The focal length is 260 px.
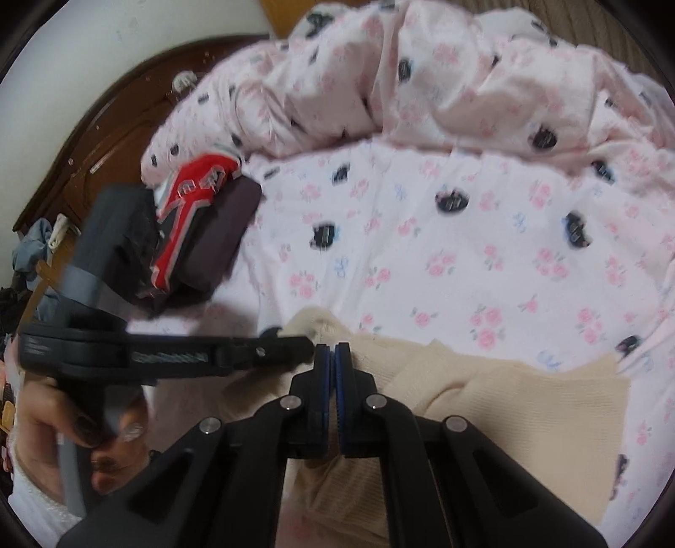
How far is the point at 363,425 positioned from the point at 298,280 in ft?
0.56

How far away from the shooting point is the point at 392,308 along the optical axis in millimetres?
182

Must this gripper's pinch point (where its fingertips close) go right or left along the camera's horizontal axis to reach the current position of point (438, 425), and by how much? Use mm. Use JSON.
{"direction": "right", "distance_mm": 33}

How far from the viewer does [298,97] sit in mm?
290

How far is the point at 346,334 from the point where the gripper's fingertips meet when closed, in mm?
40

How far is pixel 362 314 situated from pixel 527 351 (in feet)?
0.40

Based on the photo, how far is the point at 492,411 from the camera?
0.319ft

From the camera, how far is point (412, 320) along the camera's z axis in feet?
0.56

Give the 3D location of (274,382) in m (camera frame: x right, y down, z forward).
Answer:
(-0.037, 0.063, 0.156)

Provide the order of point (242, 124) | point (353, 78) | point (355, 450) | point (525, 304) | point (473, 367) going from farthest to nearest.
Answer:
point (242, 124) → point (353, 78) → point (525, 304) → point (473, 367) → point (355, 450)

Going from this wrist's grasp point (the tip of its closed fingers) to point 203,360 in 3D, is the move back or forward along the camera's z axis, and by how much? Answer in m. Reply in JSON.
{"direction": "back", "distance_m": 0.026}

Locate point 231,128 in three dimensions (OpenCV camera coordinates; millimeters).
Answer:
(-203, -315, 432)

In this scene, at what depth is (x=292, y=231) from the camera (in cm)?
28.1

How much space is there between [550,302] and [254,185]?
36.9cm

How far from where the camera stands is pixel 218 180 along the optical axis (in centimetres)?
28.2

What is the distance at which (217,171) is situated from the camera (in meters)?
0.28

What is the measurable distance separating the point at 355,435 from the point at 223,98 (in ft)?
1.97

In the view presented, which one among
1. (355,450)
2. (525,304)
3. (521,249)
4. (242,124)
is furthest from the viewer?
(242,124)

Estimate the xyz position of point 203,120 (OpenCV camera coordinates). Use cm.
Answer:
(-28.9, -37.0, 45.0)

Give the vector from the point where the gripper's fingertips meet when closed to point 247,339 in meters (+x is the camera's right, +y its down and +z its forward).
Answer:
(-0.048, -0.006, 0.007)

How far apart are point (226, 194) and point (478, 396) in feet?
1.06

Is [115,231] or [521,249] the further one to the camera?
[521,249]

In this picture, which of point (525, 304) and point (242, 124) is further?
point (242, 124)

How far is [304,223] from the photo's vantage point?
0.28 meters

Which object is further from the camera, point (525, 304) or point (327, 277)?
point (327, 277)

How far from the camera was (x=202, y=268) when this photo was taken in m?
0.24
